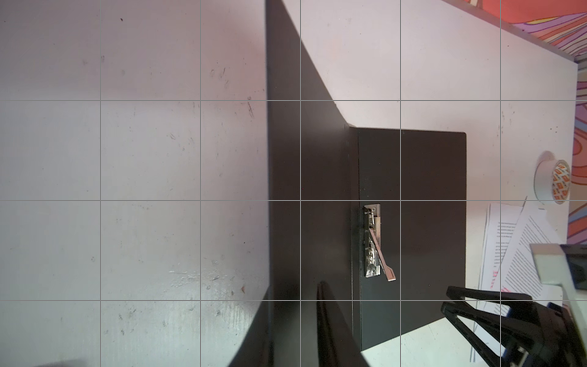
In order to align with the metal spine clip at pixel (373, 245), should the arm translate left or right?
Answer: Right
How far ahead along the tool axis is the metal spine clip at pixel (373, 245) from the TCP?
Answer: Roughly 6.6 inches
